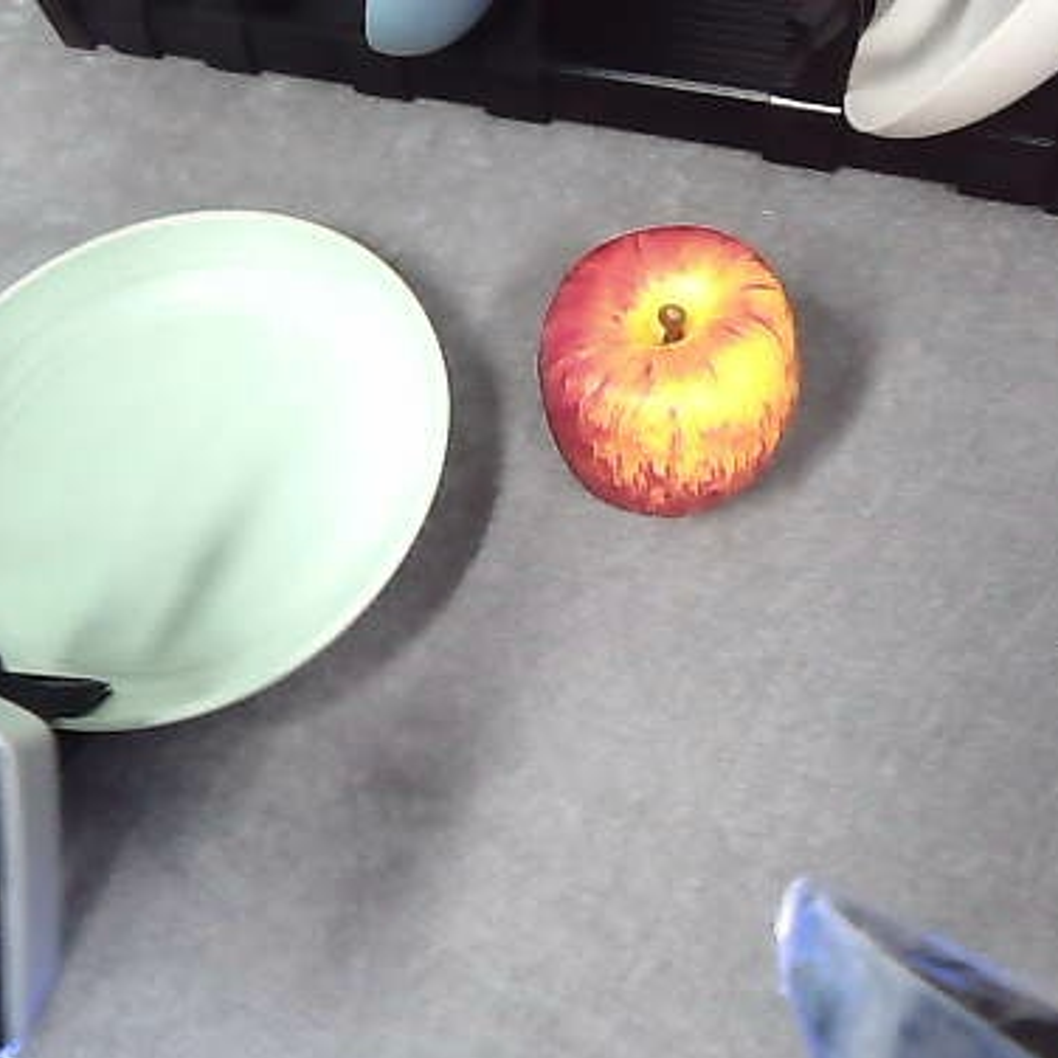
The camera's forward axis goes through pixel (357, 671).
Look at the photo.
(1) Measured from the camera, what are the coordinates of the apple along x right, y down, z forward? Please use cm.
Solution: 8.3, -8.9, 33.8
